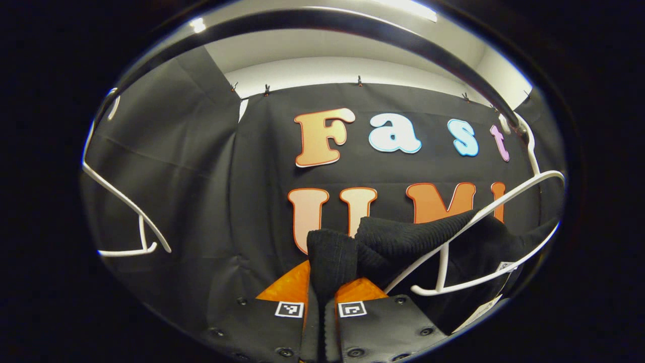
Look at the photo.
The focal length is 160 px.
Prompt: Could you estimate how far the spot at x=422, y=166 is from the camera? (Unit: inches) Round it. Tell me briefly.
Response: 22 inches from the camera.

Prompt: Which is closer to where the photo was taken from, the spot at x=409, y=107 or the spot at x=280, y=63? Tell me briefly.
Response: The spot at x=409, y=107, it seems.

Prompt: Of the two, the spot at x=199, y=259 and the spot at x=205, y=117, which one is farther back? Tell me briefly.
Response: I think the spot at x=205, y=117.

